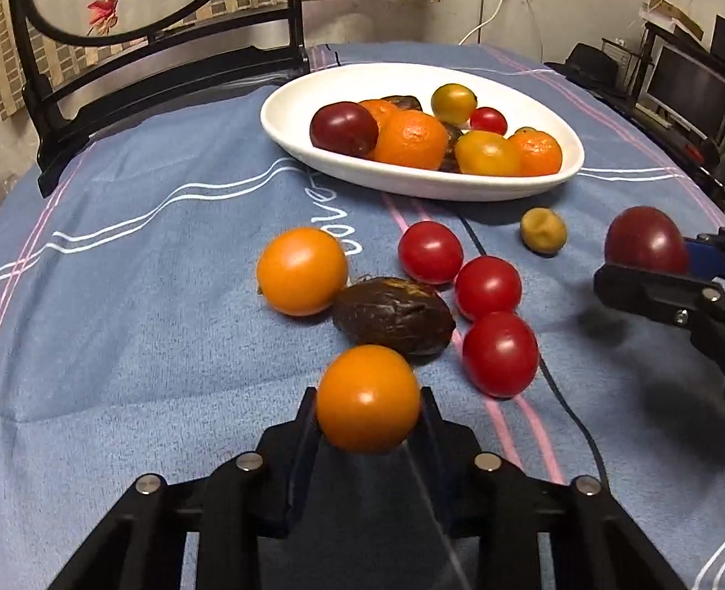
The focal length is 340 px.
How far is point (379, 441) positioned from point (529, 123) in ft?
1.012

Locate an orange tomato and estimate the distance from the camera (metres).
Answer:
(368, 397), 0.095 metres

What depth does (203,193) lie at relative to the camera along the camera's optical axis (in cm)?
20.8

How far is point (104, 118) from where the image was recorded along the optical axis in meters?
0.292

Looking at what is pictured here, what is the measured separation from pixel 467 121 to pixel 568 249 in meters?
0.142

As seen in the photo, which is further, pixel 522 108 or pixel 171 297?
pixel 522 108

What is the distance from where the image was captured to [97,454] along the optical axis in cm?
10.2

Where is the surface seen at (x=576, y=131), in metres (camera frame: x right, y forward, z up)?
(0.243, 0.302, 0.192)

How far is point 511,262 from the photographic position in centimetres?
16.9

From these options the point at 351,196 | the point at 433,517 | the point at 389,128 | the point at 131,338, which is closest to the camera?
the point at 433,517

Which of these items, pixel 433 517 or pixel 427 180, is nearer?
pixel 433 517

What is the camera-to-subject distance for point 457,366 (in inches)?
5.29

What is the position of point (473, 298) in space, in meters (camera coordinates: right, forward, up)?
(0.045, 0.134, -0.001)

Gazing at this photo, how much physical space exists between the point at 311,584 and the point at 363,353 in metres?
0.082

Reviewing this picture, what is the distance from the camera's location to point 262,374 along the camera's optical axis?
0.431ft

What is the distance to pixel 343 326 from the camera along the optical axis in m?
0.123

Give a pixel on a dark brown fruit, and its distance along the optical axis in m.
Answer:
(393, 318), 0.113 m

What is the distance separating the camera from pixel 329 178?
217mm

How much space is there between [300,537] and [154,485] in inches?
2.18
